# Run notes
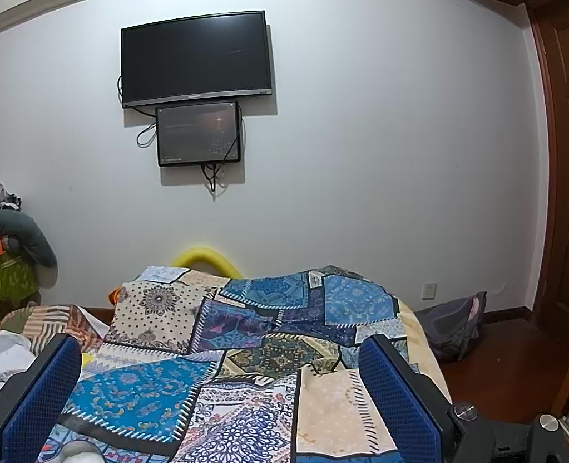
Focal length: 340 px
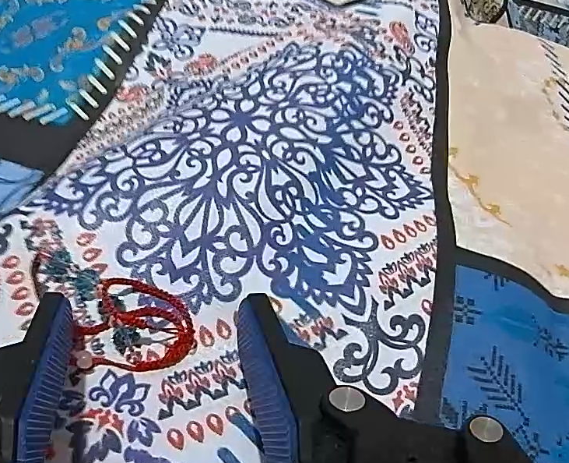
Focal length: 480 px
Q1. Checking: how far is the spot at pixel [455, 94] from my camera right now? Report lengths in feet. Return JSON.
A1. {"result_ft": 0.7}

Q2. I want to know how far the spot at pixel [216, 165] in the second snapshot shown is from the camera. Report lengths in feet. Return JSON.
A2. {"result_ft": 0.5}

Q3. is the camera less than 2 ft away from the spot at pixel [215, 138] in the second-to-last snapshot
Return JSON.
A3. {"result": false}

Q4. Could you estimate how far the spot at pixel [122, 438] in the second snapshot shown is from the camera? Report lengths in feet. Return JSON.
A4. {"result_ft": 0.3}

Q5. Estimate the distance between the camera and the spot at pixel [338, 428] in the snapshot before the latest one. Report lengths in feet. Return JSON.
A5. {"result_ft": 1.3}

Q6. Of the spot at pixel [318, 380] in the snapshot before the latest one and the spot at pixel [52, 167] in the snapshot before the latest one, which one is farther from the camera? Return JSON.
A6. {"result": "spot at pixel [52, 167] in the snapshot before the latest one"}

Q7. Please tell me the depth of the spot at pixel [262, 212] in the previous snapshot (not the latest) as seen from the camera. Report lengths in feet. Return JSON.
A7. {"result_ft": 5.5}

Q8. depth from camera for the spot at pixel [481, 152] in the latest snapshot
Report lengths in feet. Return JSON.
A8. {"result_ft": 0.6}

